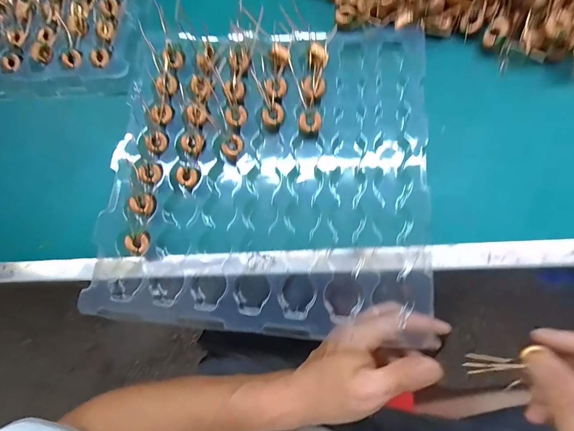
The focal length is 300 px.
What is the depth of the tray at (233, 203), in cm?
28.0
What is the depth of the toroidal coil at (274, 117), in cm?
29.1
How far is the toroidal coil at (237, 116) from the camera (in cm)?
29.5
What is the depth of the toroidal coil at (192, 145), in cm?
28.9
